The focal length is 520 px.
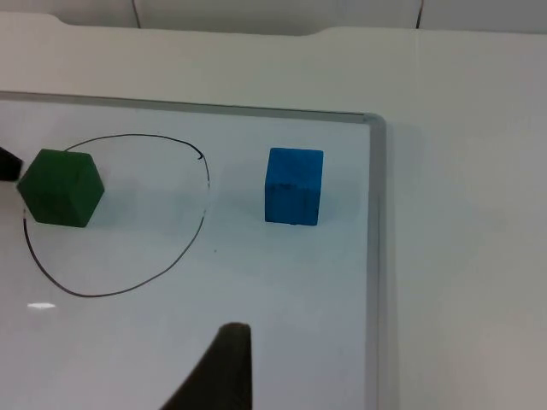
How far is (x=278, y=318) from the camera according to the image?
41.8 centimetres

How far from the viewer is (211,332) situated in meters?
0.412

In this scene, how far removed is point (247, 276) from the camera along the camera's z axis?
446 millimetres

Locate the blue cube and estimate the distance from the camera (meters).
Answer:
(293,186), 0.444 meters

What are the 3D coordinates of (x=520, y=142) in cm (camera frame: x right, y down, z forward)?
(26.1, -8.2, 55.4)

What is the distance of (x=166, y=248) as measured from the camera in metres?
0.468

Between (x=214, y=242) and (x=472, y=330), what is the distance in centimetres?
22.7

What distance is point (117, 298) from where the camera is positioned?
17.09 inches

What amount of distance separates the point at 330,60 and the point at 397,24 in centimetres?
13.3

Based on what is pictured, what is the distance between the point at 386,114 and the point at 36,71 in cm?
43.8

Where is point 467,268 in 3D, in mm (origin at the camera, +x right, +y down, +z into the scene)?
(167, 42, 449)

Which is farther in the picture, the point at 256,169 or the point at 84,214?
the point at 256,169

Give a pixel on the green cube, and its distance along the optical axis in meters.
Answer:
(60, 188), 0.450 meters

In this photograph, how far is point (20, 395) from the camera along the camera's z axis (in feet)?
1.255

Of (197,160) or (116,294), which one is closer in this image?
(116,294)

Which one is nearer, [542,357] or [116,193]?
[542,357]

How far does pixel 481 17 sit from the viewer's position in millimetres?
706

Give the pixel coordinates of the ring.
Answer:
(111,294)

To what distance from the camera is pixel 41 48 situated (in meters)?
0.698

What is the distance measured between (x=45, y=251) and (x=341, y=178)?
0.936 feet
